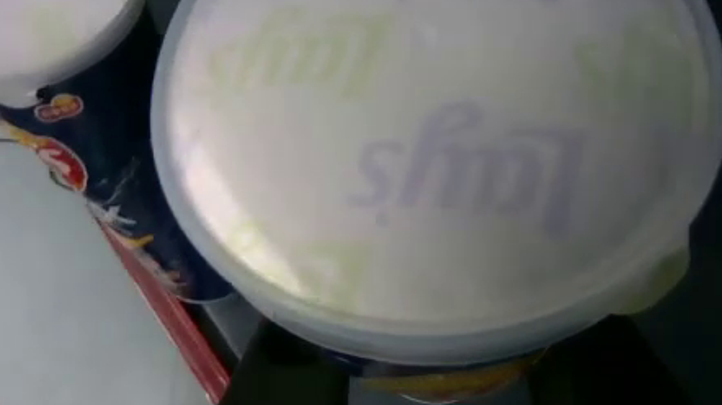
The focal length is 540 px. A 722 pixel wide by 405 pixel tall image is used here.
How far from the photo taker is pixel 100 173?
0.197 m

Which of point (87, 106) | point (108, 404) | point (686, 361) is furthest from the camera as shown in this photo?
point (108, 404)

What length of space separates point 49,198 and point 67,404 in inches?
21.20

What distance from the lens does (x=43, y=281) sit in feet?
4.364

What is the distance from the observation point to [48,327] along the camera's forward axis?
1.277 m

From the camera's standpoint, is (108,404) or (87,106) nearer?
(87,106)

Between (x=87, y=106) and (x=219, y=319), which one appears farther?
(x=219, y=319)

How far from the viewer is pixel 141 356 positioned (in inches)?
48.07

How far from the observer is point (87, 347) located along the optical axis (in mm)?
1246

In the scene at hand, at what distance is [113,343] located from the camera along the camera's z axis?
124.2 centimetres

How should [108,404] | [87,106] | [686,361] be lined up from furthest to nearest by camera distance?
1. [108,404]
2. [686,361]
3. [87,106]

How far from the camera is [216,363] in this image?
32.0 cm

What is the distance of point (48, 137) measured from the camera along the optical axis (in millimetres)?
178

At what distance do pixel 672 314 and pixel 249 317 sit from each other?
0.852 feet

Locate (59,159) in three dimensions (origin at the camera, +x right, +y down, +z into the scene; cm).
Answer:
(-10.2, -1.5, 18.9)

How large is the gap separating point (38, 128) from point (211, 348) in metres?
0.187

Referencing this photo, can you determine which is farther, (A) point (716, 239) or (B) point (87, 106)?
(A) point (716, 239)

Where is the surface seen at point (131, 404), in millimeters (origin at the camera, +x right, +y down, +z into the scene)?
(-500, 444, 1181)

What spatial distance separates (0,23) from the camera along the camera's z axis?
0.161 metres

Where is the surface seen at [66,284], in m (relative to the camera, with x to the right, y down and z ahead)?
(-0.708, 0.201, 1.321)

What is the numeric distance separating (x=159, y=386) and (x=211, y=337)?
0.988 metres

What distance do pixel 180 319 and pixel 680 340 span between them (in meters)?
0.306

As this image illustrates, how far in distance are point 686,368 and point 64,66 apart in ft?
1.126
